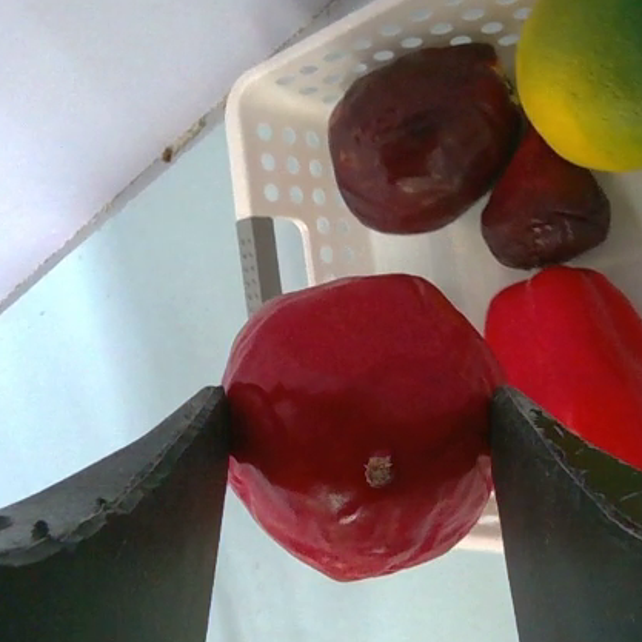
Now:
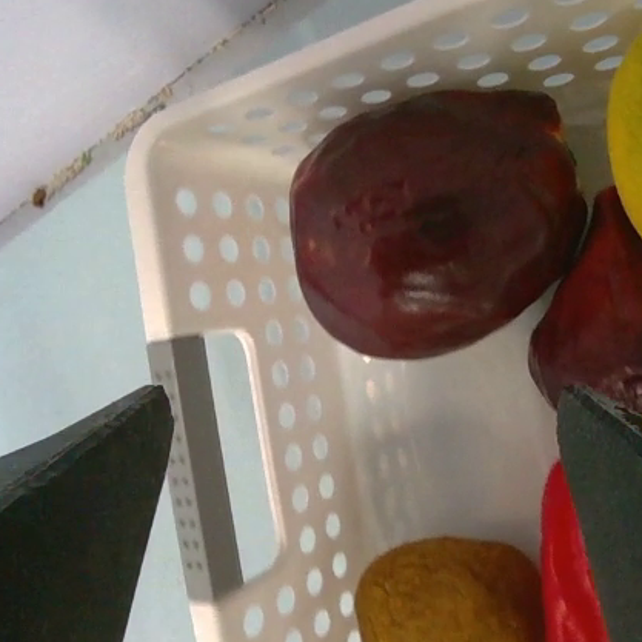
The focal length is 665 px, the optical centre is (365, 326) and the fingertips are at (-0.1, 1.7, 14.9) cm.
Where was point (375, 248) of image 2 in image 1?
[381, 151]
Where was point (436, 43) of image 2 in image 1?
[411, 17]
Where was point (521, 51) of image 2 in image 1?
[470, 20]
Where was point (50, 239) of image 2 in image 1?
[173, 186]
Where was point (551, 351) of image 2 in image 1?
[490, 215]
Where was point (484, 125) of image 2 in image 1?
[445, 65]
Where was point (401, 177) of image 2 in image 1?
[394, 104]
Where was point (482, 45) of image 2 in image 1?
[442, 17]
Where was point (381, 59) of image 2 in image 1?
[379, 28]
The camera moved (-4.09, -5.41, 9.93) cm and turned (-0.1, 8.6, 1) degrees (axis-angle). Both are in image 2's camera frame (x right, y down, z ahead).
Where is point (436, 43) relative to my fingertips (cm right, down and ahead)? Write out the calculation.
Match in image 1: (411, 17)
Lens distortion: small
Without the rotation = (411, 17) rotated by (0.1, -8.6, -1) degrees = (306, 15)
Shift in x = 306 − 436 = -130 px
Pixels from centre = 306 − 365 = -59 px
Depth = (focal length × move right − pixels from centre × move ahead) ÷ shift = (665 × (-4.09) − (-59) × 9.93) ÷ (-130) = (-2719.85 − (-585.87)) ÷ (-130) = -2133.98 ÷ (-130) = 16.4 cm
Right of the camera = (x − centre x) × depth ÷ focal length = (436 − 365) × 16.4 ÷ 665 = 1.8 cm
Down from the camera = (y − centre y) × depth ÷ focal length = (43 − 326) × 16.4 ÷ 665 = -7.0 cm
From the fingertips = (right, down, depth) − fingertips = (1.8, -7.0, 16.4) − (-0.1, 1.7, 14.9) = (1.9, -8.7, 1.5) cm
Is that point where the fingertips would close? no
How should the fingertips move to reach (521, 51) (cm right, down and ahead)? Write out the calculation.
Match in image 1: (470, 20)
Lens distortion: small
Without the rotation = (470, 20) rotated by (0.1, -8.6, -1) degrees = (364, 21)
Shift in x = 364 − 521 = -157 px
Pixels from centre = 364 − 365 = -1 px
Depth = (focal length × move right − pixels from centre × move ahead) ÷ shift = (665 × (-4.09) − (-1) × 9.93) ÷ (-157) = (-2719.85 − (-9.93)) ÷ (-157) = -2709.92 ÷ (-157) = 17.3 cm
Right of the camera = (x − centre x) × depth ÷ focal length = (521 − 365) × 17.3 ÷ 665 = 4.1 cm
Down from the camera = (y − centre y) × depth ÷ focal length = (51 − 326) × 17.3 ÷ 665 = -7.2 cm
From the fingertips = (right, down, depth) − fingertips = (4.1, -7.2, 17.3) − (-0.1, 1.7, 14.9) = (4.2, -8.9, 2.4) cm
Is that point where the fingertips would close? no
